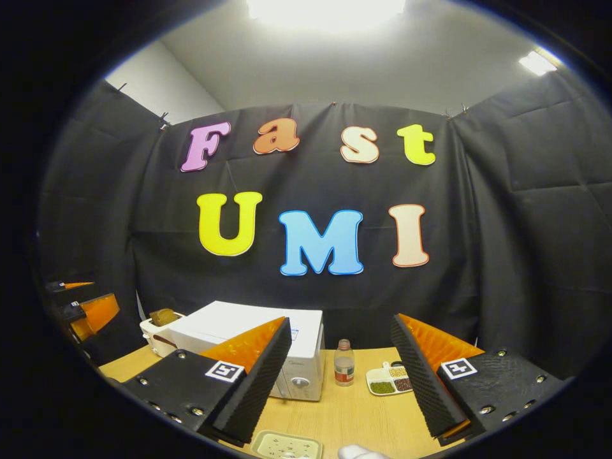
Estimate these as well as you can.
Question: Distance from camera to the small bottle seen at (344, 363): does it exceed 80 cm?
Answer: no

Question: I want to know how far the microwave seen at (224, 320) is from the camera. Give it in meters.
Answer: 0.516 m

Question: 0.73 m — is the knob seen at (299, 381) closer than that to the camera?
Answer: yes

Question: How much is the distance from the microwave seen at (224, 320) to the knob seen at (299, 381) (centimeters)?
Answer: 29.1 cm

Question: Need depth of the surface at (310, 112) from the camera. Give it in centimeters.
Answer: 91.2 cm

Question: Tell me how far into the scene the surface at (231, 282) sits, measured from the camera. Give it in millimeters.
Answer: 848 mm

